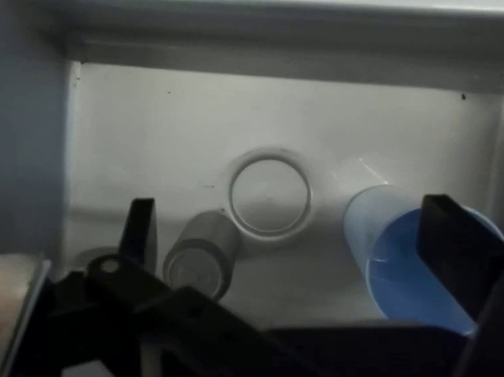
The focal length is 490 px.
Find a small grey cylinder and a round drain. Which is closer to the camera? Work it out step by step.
Small grey cylinder: pixel (203, 254), depth ≈ 19.0 cm
Round drain: pixel (271, 193), depth ≈ 24.4 cm
Compare the depths: 19.0 < 24.4
Closer: small grey cylinder
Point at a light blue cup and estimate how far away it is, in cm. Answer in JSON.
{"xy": [410, 296], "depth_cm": 17.9}
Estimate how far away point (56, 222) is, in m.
0.241
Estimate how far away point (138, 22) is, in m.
0.221
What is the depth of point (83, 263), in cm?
25.2
